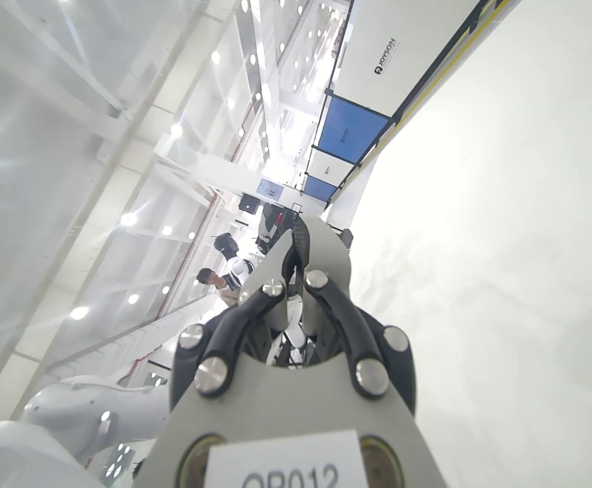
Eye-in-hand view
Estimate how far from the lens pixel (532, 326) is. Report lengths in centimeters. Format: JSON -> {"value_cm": 14.4}
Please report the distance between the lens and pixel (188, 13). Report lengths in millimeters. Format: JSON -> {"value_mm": 5815}
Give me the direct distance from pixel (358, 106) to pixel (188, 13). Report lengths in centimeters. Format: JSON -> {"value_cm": 664.2}
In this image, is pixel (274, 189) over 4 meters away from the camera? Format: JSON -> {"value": true}
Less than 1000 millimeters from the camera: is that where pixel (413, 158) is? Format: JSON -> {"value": true}
